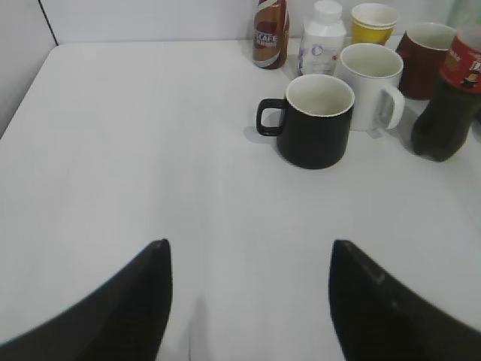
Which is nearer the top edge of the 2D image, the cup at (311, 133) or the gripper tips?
The cup at (311, 133)
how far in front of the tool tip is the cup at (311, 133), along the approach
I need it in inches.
11.9 inches
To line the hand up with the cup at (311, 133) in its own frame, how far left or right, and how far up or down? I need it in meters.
Right by 0.076 meters / down by 0.041 meters
